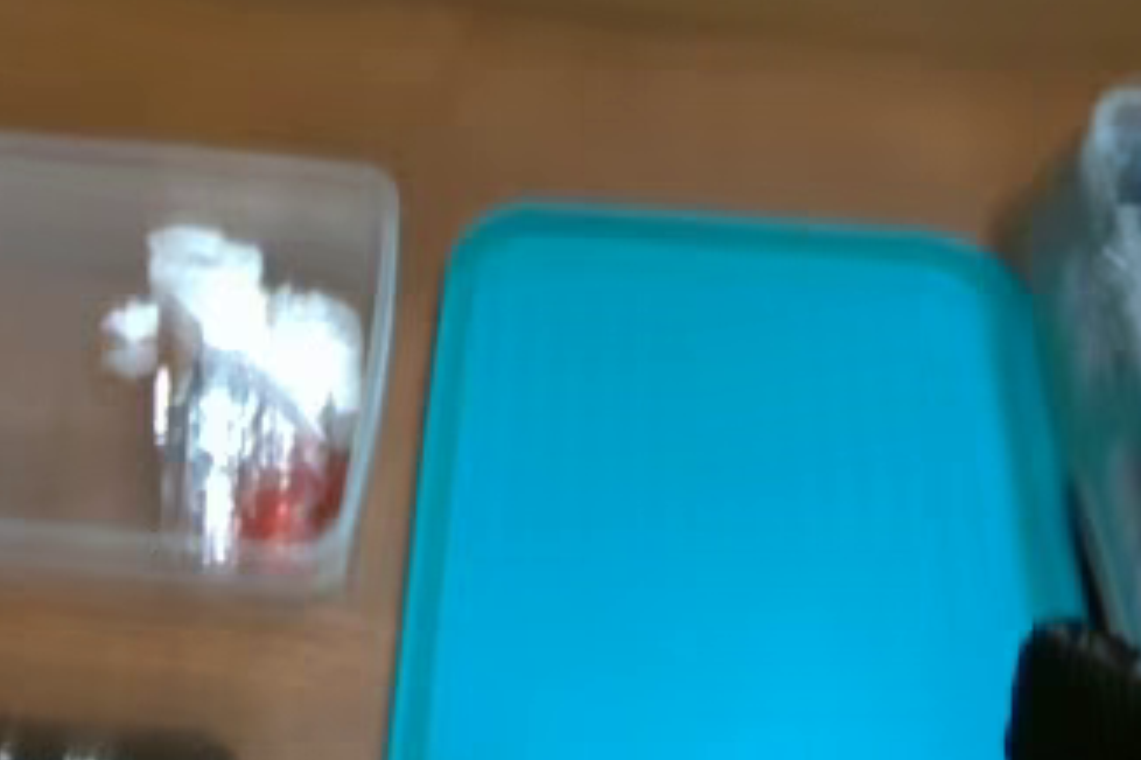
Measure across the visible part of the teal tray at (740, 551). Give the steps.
Physical size ≈ 30.6 cm
Edge pixels: (415, 539), (1075, 589)
Size in pixels = sqrt((1075 - 415)^2 + (589 - 539)^2) = 662 px
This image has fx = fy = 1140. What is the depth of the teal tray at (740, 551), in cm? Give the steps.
Depth = focal length * physical size / size in pixels = 1140 * 30.6 / 662 = 52.7 cm
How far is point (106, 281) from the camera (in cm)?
61.0
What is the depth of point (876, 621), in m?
0.519
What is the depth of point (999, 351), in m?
0.591
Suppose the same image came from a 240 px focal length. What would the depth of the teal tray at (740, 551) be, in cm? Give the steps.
Depth = focal length * physical size / size in pixels = 240 * 30.6 / 662 = 11.1 cm
